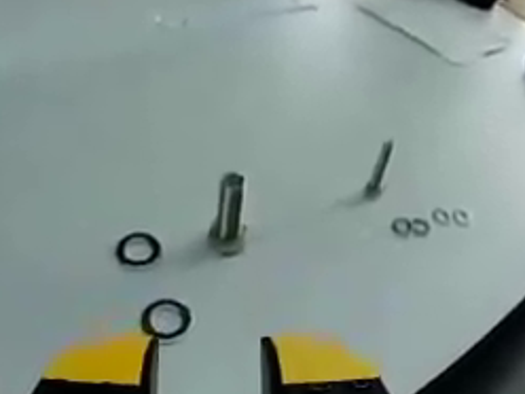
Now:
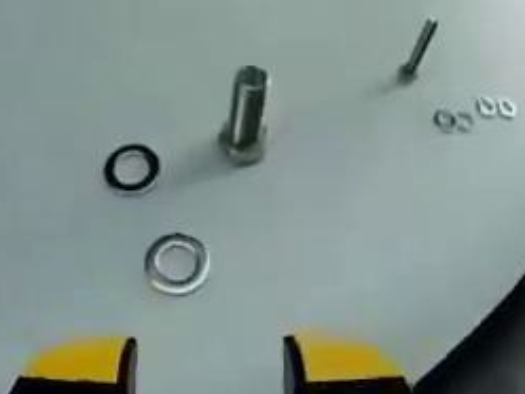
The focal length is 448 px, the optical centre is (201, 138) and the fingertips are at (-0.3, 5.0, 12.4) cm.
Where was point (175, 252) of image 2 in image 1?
[166, 313]
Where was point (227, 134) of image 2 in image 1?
[215, 229]
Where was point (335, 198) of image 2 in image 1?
[300, 282]
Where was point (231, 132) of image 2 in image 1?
[219, 228]
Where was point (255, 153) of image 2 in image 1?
[236, 246]
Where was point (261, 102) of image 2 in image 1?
[239, 200]
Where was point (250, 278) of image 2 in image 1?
[228, 337]
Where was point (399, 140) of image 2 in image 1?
[360, 243]
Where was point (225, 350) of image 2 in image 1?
[200, 388]
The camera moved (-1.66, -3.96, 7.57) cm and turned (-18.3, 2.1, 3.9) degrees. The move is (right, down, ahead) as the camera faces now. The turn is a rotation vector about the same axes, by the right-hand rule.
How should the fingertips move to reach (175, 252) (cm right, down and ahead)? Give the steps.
Same point in image 1: (166, 313)
Lens distortion: too large to triangulate
Depth ≈ 25.4 cm
Right of the camera = (x - centre x) × depth / focal length = (175 - 201) × 25.4 / 448 = -1.5 cm
Down from the camera = (y - centre y) × depth / focal length = (252 - 138) × 25.4 / 448 = 6.5 cm
Offset = (right, down, depth) - fingertips = (-1.5, 6.5, 25.4) - (-0.3, 5.0, 12.4) = (-1.2, 1.5, 13.0) cm
Is that point where the fingertips would close? no
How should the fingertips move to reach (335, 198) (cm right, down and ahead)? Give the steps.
Same point in image 1: (300, 282)
Lens distortion: too large to triangulate
Depth ≈ 27.4 cm
Right of the camera ≈ 8.5 cm
Down from the camera ≈ 3.8 cm
Offset = (right, down, depth) - fingertips = (8.5, 3.8, 27.4) - (-0.3, 5.0, 12.4) = (8.8, -1.2, 15.0) cm
Is that point where the fingertips would close? no
